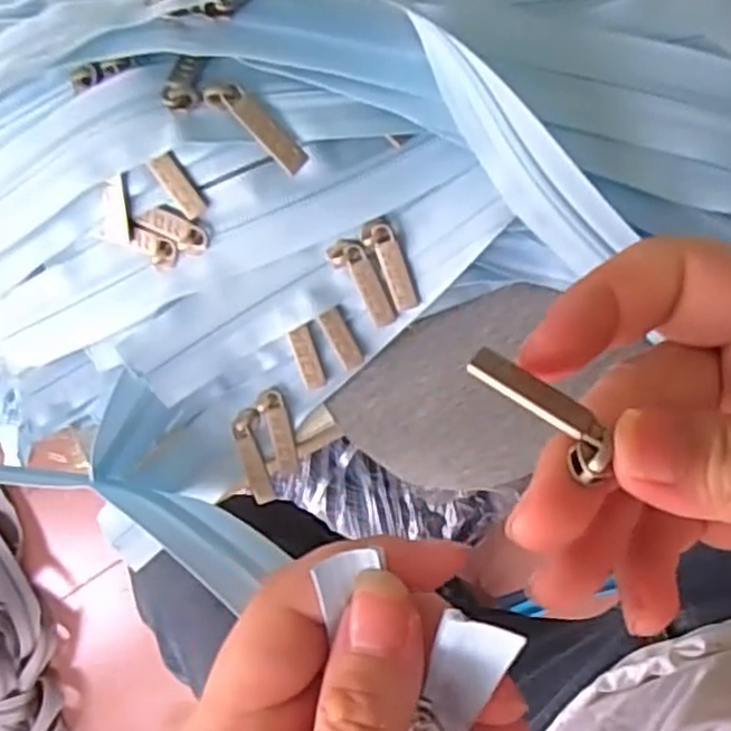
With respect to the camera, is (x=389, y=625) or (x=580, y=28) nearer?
(x=389, y=625)

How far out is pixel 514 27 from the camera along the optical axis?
0.962 feet

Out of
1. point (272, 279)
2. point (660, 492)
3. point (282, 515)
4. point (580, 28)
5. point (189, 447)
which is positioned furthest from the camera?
point (282, 515)

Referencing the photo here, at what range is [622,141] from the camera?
0.289 m

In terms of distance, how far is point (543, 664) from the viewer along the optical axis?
48.0 centimetres

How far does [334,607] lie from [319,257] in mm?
172

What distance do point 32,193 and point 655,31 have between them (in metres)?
0.241

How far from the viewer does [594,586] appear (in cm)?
18.0

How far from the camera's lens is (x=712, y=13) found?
0.284 metres

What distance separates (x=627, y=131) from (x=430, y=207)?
0.074 meters

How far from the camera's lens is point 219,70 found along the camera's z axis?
0.303 meters

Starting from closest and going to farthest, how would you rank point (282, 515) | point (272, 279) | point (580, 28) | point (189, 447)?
point (580, 28) → point (272, 279) → point (189, 447) → point (282, 515)

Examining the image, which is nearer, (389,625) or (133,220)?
(389,625)

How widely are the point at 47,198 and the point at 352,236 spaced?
12.2cm

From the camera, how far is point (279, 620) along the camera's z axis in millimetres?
181

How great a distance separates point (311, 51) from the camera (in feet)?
0.990

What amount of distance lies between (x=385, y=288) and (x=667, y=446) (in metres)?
0.177

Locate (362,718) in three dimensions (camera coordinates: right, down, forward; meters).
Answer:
(0.000, 0.081, 0.167)

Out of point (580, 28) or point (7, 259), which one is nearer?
point (580, 28)

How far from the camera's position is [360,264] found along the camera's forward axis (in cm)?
32.3

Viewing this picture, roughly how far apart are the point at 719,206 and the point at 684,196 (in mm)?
13

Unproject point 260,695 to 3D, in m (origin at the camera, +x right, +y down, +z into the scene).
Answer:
(-0.024, 0.079, 0.177)

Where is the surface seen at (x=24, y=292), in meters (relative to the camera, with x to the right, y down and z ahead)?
(-0.149, -0.028, 0.362)
